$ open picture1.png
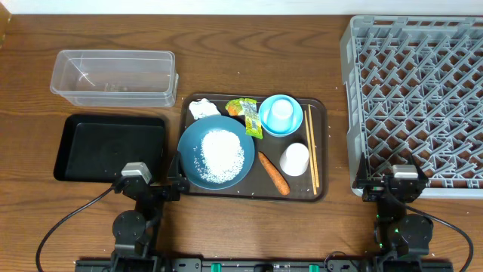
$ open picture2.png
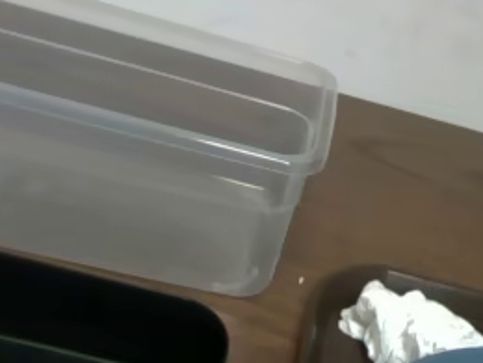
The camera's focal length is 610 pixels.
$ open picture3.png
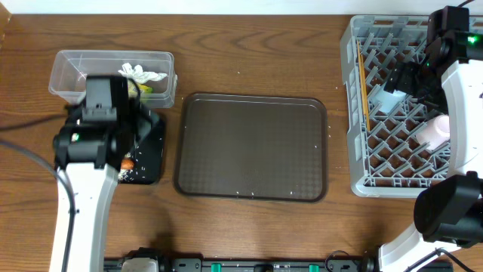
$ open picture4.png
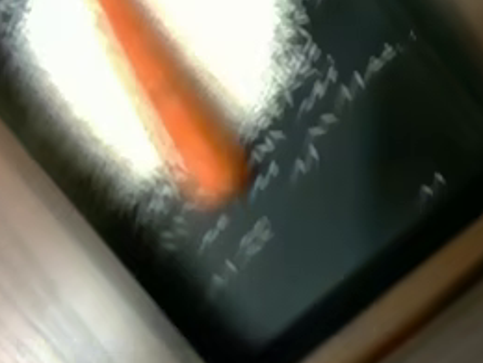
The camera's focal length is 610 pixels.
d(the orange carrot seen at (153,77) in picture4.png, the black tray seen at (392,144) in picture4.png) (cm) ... 11.8
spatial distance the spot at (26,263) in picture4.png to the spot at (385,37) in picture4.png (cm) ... 20.6
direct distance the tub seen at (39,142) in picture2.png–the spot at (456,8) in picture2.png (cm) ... 40.5
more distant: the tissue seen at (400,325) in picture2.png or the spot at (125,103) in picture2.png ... spot at (125,103) in picture2.png
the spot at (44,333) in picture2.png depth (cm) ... 29.8
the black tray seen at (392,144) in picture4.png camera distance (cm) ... 30.0
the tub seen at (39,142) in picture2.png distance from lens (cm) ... 31.1
